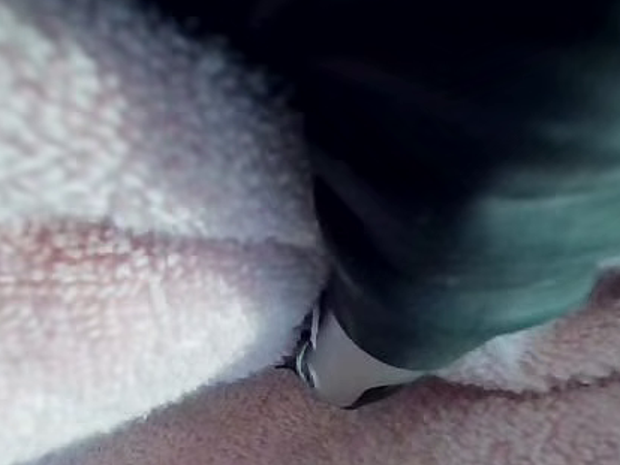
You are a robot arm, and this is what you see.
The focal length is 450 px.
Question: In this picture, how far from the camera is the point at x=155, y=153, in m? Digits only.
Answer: 0.07

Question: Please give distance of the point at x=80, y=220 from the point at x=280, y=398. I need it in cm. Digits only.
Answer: 5

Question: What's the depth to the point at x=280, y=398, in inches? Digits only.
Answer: 4

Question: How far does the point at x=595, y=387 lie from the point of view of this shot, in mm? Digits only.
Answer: 75

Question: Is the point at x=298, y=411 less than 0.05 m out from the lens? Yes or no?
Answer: No.

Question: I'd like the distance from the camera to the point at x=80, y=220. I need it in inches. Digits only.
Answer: 3

